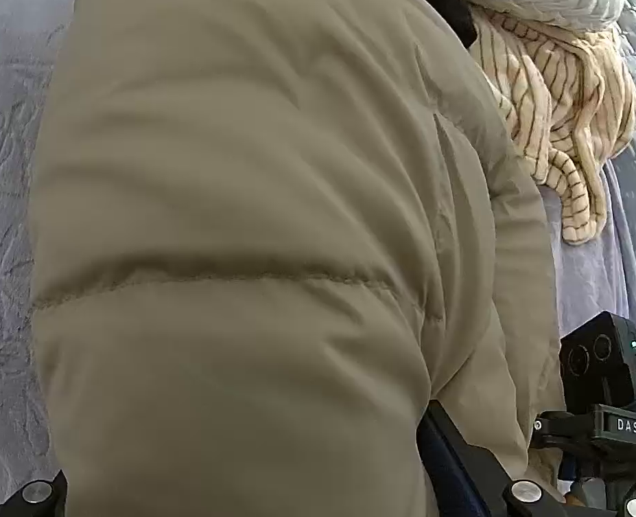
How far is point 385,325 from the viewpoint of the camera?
90 millimetres

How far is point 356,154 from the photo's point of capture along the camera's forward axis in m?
0.10

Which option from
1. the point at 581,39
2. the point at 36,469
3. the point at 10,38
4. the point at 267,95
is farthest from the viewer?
the point at 581,39

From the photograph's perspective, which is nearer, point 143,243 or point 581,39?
point 143,243

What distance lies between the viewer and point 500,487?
0.256 feet

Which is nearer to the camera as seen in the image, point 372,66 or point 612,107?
point 372,66

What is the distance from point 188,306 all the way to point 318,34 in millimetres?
79

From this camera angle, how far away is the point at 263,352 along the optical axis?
0.08m

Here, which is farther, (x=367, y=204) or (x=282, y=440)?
(x=367, y=204)

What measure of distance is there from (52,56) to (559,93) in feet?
2.02

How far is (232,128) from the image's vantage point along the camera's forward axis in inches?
3.53

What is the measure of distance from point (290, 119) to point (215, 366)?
5.8 centimetres

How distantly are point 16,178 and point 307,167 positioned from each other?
0.14m

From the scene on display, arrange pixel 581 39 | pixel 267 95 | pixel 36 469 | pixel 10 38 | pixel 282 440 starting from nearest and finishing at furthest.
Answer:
pixel 282 440
pixel 267 95
pixel 36 469
pixel 10 38
pixel 581 39

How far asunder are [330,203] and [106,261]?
0.161 ft

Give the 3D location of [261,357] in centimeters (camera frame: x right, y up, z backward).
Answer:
(-1.0, -1.8, -7.6)

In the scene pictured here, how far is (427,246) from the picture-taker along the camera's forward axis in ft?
0.33

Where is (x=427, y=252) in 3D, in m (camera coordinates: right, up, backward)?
(0.027, 0.002, -0.101)

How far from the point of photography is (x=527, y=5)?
1.432 ft

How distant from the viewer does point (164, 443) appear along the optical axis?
6.9 cm

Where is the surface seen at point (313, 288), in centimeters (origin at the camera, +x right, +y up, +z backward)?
(-0.1, -0.6, -8.5)

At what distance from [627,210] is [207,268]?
0.89 meters

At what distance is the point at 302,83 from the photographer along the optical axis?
0.10 metres
